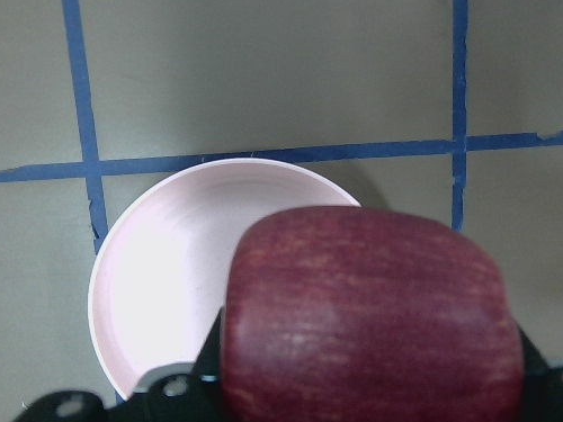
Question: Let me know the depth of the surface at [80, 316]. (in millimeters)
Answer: 369

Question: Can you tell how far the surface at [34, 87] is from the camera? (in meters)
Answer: 0.337

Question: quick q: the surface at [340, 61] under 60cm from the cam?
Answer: yes

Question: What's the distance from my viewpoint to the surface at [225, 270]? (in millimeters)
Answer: 358

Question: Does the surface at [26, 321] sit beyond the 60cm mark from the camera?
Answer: no

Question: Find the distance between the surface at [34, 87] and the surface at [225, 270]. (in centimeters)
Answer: 16.6

